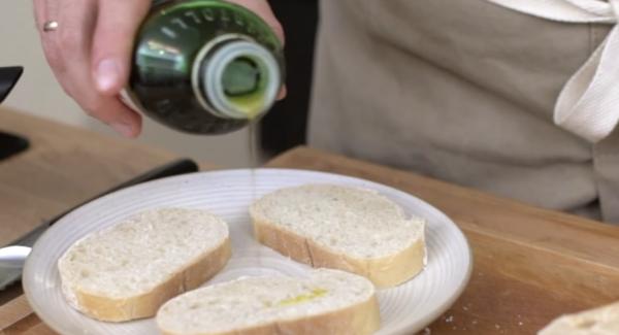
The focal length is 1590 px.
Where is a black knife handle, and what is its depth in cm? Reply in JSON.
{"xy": [143, 178], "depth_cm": 98.7}
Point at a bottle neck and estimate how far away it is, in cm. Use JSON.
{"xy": [236, 78], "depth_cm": 78.3}
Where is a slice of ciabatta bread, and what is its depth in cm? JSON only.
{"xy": [343, 232], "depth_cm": 87.5}
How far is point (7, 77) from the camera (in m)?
0.892
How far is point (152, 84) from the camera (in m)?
0.783
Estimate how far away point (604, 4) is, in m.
0.918
